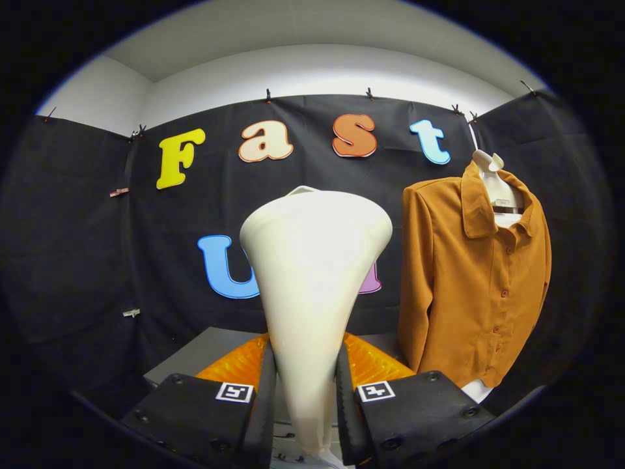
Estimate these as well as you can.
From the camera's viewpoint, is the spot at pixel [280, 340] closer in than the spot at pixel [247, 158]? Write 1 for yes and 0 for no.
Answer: 1
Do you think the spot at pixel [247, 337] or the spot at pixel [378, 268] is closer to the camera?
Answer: That's the spot at pixel [247, 337].
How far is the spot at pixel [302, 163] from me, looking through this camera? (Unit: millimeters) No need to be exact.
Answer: That's 859 millimeters.
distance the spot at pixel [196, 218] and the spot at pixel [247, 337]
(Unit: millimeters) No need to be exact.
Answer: Around 646 millimeters.
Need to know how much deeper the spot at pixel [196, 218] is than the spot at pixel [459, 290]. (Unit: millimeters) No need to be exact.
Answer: Looks like 571 millimeters.
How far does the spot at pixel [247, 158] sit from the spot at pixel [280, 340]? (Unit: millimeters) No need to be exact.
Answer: I get 911 millimeters.
